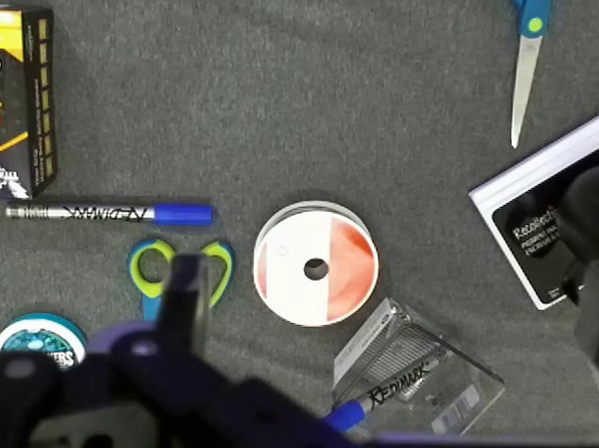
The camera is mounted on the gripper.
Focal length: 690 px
In a left-to-right scan of the image, is the blue marker at <164, 214> met before or after the midpoint?
A) before B) after
A
If the round ribbon spool at <315, 251> were shoved sideways into the blue marker at <164, 214>, which side of the round ribbon spool at <315, 251> would take the hit, right or left, as the camera sees it?
A) left B) right
A
